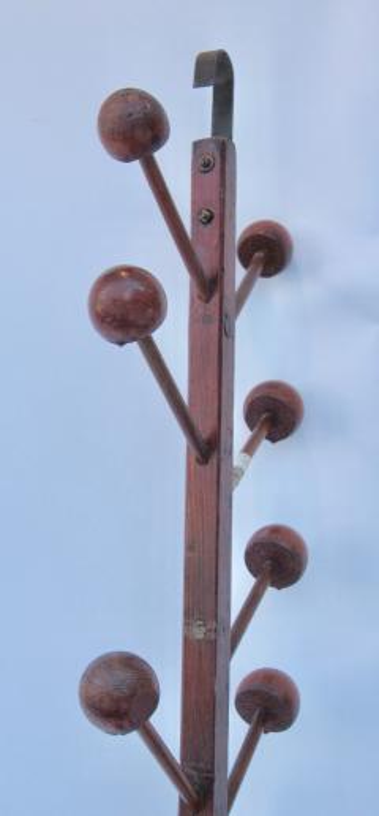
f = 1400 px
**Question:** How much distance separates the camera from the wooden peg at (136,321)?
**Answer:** 816 millimeters

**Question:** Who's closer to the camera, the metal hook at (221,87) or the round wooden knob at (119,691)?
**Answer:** The round wooden knob

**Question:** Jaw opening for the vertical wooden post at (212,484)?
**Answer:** 28 millimeters

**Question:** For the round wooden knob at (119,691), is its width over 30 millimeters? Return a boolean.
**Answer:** True

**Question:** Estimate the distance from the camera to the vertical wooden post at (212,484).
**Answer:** 927 millimeters

